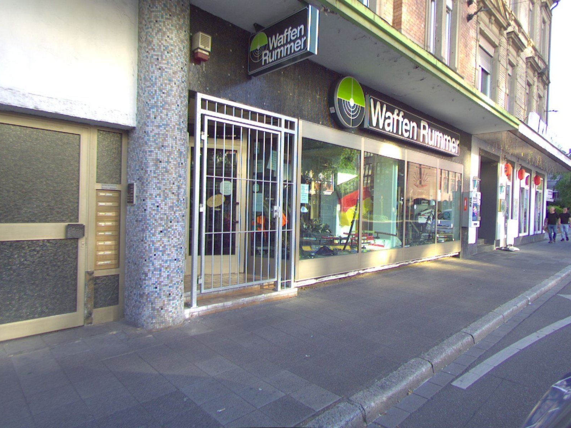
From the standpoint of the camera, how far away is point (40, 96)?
3406 mm

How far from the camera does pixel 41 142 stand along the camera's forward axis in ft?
11.9

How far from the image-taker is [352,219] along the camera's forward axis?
8.03 metres

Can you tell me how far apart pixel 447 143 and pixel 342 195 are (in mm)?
3472

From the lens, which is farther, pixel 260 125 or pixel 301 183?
pixel 301 183

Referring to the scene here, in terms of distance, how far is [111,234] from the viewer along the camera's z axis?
416 cm

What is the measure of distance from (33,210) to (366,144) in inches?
214

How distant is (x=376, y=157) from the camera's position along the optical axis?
331 inches

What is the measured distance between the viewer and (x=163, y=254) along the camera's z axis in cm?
395

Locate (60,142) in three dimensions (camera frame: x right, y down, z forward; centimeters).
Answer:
(-240, -73, 373)

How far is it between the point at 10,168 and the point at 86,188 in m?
0.70

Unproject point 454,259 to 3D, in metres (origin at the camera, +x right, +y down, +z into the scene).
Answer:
(4.66, 1.21, 9.88)

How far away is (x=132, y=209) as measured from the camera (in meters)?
4.17

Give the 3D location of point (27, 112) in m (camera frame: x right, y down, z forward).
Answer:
(-2.63, -0.99, 3.56)

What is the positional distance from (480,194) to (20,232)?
12230mm

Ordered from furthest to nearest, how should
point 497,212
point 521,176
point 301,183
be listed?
point 521,176, point 497,212, point 301,183

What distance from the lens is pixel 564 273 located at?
8.46m

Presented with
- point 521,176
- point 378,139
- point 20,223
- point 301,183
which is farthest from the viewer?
point 521,176

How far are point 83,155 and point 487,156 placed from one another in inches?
515

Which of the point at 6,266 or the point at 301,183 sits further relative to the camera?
the point at 301,183

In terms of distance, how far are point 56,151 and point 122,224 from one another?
1030 mm

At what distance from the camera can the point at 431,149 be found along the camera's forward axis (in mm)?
8988
